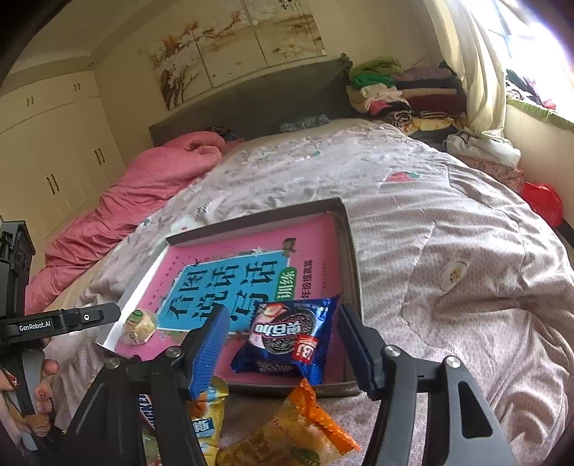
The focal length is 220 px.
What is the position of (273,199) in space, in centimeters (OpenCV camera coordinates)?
(-2.1, -10.3, 43.1)

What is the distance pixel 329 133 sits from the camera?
85.6cm

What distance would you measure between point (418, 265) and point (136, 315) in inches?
12.14

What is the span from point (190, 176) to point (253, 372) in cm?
89.0

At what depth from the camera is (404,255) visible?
0.617ft

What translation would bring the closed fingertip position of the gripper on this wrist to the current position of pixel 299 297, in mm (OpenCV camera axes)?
(13, 7, 73)

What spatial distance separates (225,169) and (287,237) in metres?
0.67

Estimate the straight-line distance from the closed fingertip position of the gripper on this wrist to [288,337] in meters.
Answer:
0.03

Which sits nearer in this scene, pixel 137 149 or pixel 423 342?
pixel 423 342

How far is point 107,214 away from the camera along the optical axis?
587 millimetres

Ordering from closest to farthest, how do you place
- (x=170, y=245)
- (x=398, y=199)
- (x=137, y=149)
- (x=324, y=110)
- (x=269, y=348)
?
(x=269, y=348), (x=398, y=199), (x=170, y=245), (x=324, y=110), (x=137, y=149)

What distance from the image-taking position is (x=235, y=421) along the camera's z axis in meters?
0.12

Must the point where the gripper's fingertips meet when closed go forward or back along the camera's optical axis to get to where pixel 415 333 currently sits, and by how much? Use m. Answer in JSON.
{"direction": "forward", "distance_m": 0.022}

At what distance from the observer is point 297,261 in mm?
242

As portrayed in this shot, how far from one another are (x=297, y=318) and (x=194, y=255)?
23.6 centimetres

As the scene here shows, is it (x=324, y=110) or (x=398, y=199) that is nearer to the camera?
(x=398, y=199)

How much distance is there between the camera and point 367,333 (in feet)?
0.28

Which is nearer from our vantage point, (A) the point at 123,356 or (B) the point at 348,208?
(A) the point at 123,356

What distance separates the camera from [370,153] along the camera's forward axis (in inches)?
21.11

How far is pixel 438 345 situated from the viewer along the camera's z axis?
0.13m

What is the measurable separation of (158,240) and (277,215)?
28.3cm

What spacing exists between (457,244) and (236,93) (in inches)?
87.41

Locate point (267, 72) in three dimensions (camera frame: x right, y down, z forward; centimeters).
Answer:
(-17.2, -175.2, 163.3)

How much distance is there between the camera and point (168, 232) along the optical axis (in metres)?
0.43

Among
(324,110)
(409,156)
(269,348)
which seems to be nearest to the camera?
(269,348)

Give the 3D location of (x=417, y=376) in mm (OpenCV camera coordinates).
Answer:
(50, 47, 61)

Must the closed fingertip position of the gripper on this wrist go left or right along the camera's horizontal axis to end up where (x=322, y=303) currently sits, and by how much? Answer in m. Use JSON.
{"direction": "right", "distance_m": 0.027}
